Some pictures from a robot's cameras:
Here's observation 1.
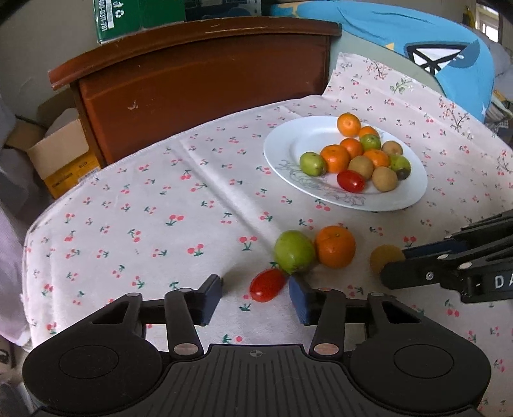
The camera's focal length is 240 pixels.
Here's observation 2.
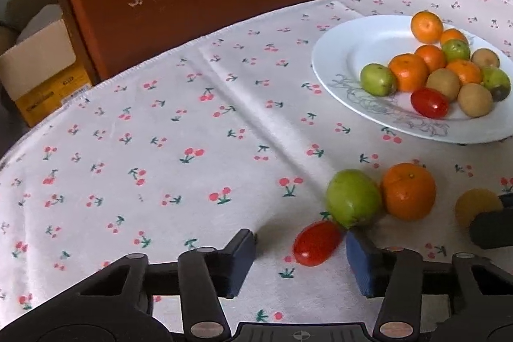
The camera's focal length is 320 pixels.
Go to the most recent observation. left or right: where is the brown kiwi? right
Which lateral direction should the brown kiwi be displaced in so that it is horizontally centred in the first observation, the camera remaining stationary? left
